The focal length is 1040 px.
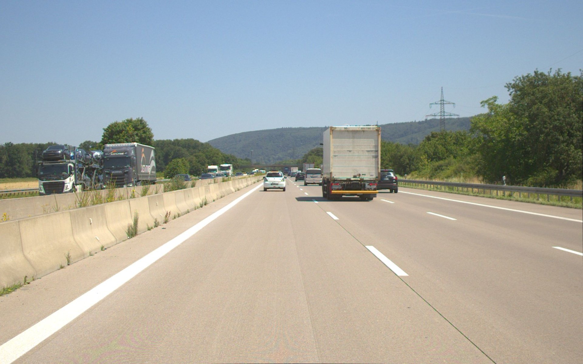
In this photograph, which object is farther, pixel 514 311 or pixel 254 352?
pixel 514 311

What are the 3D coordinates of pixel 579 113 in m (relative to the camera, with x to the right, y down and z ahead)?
(21.00, -4.66, 75.37)

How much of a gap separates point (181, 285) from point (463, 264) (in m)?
5.46

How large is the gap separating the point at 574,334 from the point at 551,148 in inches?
2727

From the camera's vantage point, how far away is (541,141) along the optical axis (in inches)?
3020

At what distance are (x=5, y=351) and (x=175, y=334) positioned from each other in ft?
5.59

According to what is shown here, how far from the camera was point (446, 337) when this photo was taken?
9.66m

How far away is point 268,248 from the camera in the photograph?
20.3m

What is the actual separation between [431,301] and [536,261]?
612cm

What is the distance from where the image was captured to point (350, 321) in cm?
1054

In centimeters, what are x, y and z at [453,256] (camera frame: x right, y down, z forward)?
(294, 140, 1869)

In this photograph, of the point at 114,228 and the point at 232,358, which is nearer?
the point at 232,358

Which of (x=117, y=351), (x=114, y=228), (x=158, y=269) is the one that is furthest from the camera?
(x=114, y=228)

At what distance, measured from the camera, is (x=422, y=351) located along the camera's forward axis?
28.9ft

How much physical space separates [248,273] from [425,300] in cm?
376

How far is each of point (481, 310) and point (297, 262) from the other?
6.37 m

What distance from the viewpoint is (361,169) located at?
169 ft

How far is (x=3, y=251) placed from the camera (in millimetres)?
13132

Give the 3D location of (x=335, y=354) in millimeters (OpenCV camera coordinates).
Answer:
(387, 1471, 8749)

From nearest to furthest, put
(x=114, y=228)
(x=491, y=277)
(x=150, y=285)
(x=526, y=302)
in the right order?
(x=526, y=302) → (x=150, y=285) → (x=491, y=277) → (x=114, y=228)

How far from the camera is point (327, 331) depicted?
986cm

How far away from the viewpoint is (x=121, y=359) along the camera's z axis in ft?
27.8

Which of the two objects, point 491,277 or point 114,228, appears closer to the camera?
point 491,277
